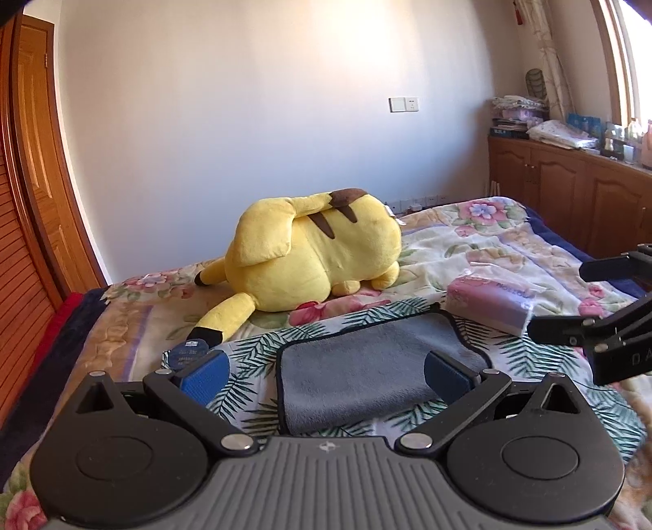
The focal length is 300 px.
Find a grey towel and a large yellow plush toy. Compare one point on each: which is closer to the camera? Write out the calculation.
Grey towel: at (358, 374), depth ≈ 40.5 cm
Large yellow plush toy: at (297, 251), depth ≈ 58.1 cm
Depths: 40.5 < 58.1
Closer: grey towel
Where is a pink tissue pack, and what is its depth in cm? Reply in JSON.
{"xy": [490, 295], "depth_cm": 44.0}
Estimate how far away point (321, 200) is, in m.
0.596
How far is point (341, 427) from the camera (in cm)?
34.1
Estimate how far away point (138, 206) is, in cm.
137.0
